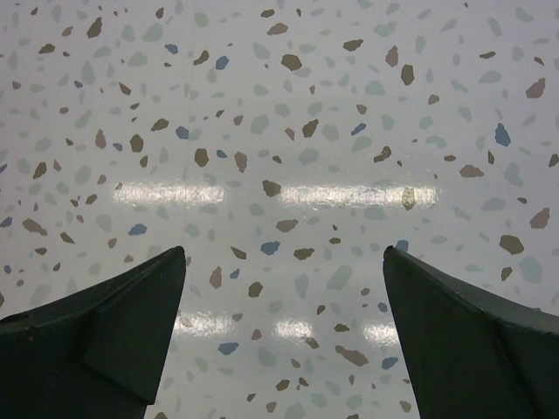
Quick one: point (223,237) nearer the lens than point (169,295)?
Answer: no
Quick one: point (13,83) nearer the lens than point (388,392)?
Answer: no
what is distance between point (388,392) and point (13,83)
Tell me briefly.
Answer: The estimated distance from point (13,83) to point (388,392) is 49.6 cm.
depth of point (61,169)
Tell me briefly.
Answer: The z-distance from the camera to point (61,169) is 35.6 cm.
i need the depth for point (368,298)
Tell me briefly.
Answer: Point (368,298) appears at a camera distance of 31.3 cm.
